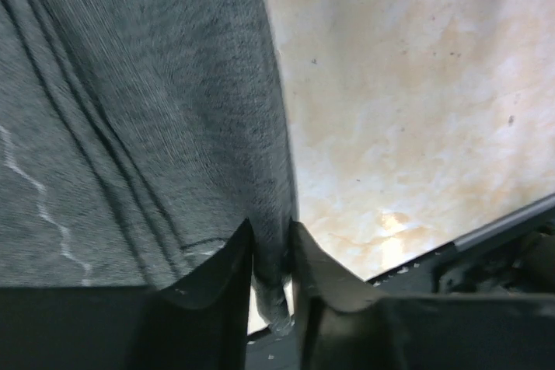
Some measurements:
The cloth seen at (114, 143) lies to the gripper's left.
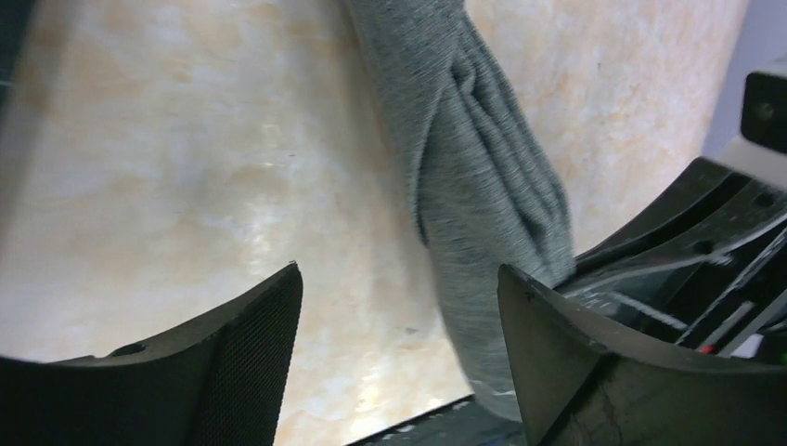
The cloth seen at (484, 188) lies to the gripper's right.
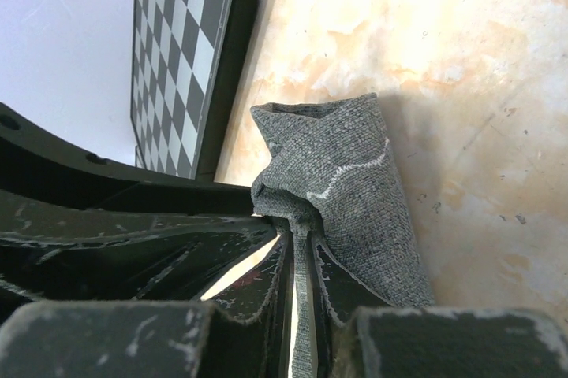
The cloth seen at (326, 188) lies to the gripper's right.
